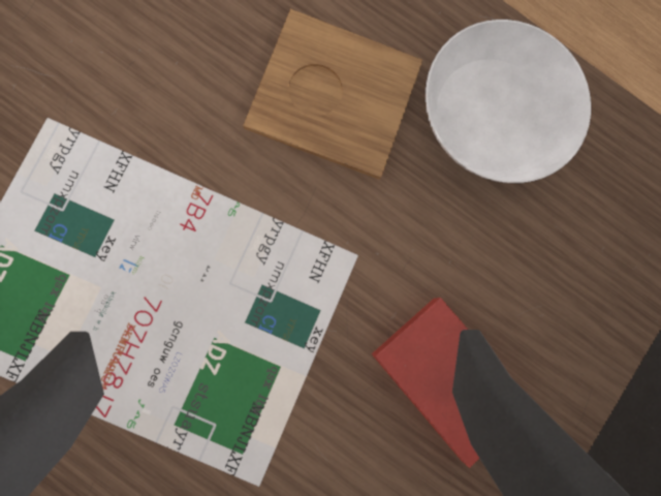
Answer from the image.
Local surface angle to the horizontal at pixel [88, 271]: 0°
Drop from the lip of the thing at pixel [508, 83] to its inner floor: 3.3cm
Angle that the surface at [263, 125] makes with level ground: 1°
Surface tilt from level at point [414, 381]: 0°
